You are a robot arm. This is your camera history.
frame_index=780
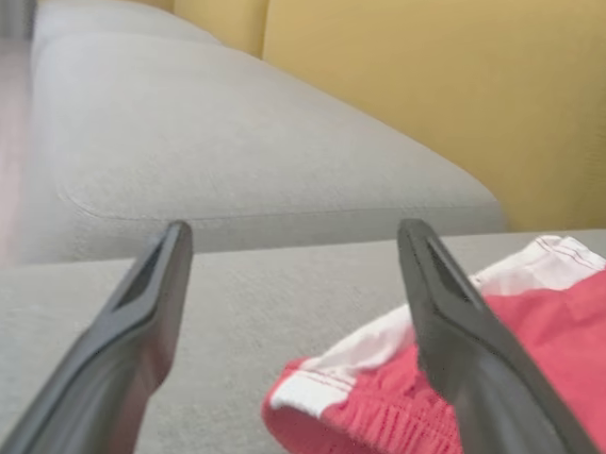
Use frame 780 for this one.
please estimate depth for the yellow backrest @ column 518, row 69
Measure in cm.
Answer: about 71.4cm
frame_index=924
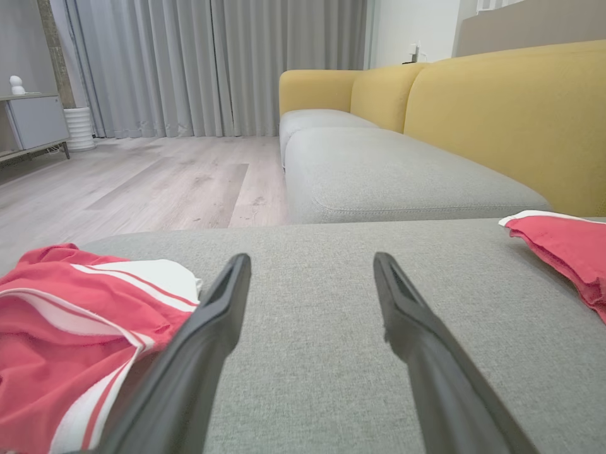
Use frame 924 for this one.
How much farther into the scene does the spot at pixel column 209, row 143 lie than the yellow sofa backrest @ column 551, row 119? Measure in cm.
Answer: about 247.5cm
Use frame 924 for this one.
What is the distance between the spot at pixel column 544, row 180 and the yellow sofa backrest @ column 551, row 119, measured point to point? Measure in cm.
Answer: about 14.5cm
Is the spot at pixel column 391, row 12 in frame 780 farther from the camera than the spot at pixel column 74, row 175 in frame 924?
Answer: no
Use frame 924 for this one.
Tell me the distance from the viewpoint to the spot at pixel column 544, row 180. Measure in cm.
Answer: about 72.9cm
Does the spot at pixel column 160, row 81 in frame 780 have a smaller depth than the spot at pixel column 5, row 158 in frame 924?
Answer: yes
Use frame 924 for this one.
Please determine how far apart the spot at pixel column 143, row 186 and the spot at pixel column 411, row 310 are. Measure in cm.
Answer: about 204.4cm
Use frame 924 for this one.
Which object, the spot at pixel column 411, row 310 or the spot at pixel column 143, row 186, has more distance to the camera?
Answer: the spot at pixel column 143, row 186
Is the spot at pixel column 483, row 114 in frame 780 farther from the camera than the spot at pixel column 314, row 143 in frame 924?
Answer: no
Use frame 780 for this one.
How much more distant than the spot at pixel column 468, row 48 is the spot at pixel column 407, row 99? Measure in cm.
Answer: about 12.8cm
